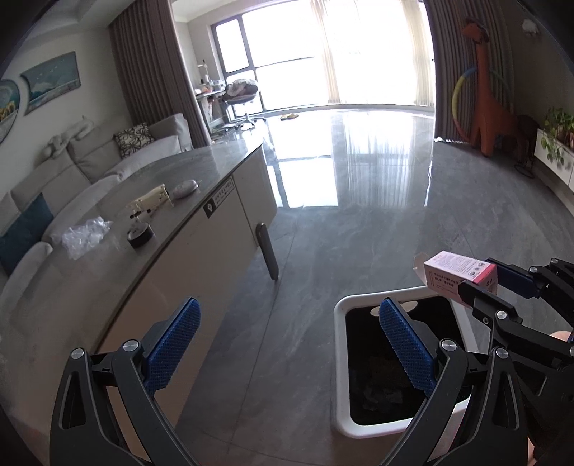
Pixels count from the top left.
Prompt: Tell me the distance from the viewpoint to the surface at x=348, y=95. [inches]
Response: Roughly 116.2 in.

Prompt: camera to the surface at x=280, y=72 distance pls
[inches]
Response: Roughly 116.7 in.

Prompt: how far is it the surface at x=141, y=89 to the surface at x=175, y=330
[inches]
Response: Roughly 113.3 in.

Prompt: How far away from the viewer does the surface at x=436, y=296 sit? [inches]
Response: Roughly 10.8 in.

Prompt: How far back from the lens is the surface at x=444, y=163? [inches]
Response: Roughly 45.5 in.

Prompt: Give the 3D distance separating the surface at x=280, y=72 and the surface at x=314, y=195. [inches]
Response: Roughly 127.0 in.

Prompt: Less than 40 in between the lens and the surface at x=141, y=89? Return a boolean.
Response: False

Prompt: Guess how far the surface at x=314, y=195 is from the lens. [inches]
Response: Roughly 43.7 in.

